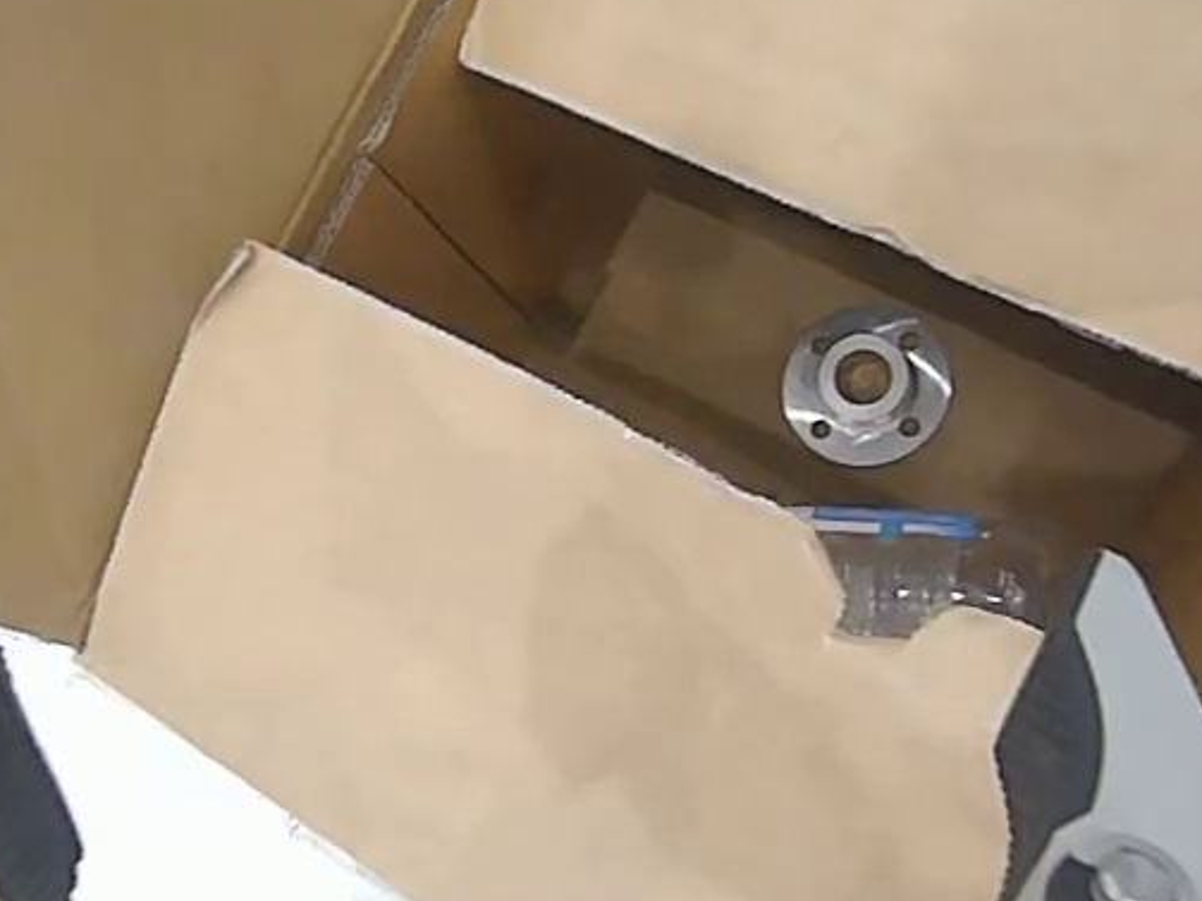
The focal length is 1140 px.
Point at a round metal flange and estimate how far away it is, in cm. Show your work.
Pixel: (863, 383)
Opposite edges: (782, 389), (952, 389)
Span in the image = 952 - 782 = 170 px
True span ≈ 5.6 cm
Distance = focal length × true span / span in the image = 1140 × 5.6 / 170 = 37.6 cm
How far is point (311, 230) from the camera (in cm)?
29.7
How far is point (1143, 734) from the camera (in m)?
0.098
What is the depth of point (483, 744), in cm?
25.2
